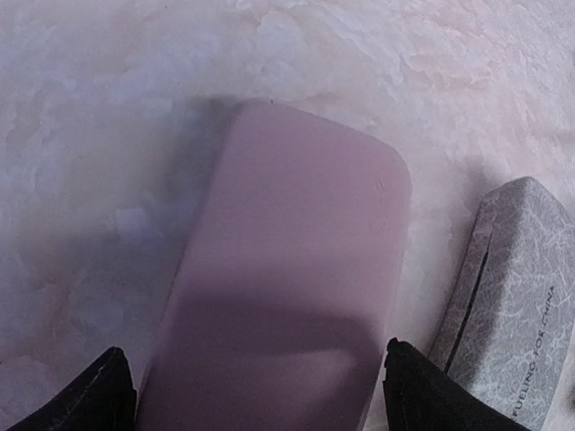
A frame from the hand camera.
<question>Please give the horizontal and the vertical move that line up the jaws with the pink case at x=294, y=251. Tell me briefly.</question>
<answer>Approximately 10 mm to the right and 29 mm up.</answer>
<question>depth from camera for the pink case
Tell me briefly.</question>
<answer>Close to 97 mm.</answer>
